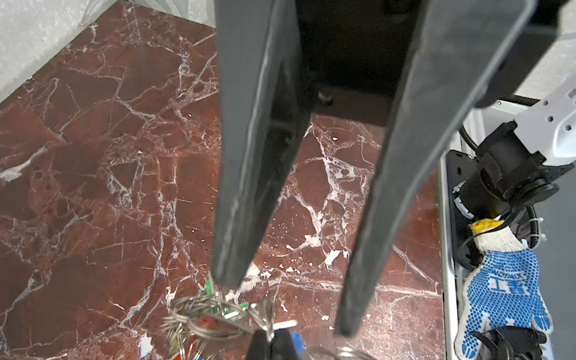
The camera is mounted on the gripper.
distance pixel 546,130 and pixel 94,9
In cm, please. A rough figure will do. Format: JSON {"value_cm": 81}
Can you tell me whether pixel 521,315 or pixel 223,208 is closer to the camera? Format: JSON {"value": "pixel 223,208"}
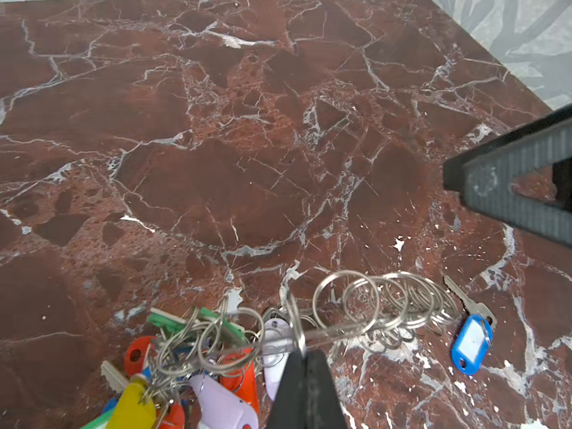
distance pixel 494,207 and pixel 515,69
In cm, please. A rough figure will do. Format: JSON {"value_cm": 62}
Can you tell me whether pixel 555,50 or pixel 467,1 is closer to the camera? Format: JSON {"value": "pixel 555,50"}
